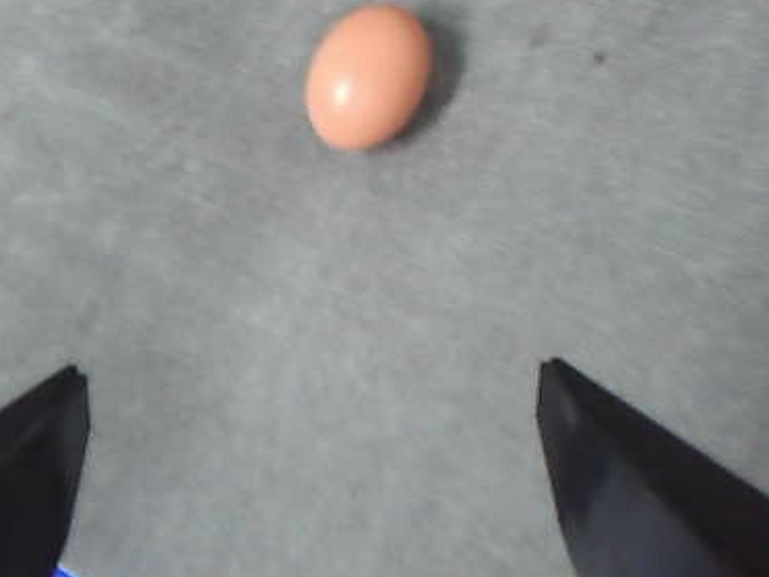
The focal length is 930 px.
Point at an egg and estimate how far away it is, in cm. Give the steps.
Location: (366, 79)
Opposite edges: (333, 147), (402, 8)
Size in pixels = sqrt((402 - 333)^2 + (147 - 8)^2) = 155 px
Actual size ≈ 5.9 cm
Depth = focal length * actual size / size in pixels = 930 * 5.9 / 155 = 35.4 cm
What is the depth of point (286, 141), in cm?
38.4
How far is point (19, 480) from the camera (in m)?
0.098
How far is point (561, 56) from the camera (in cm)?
35.8
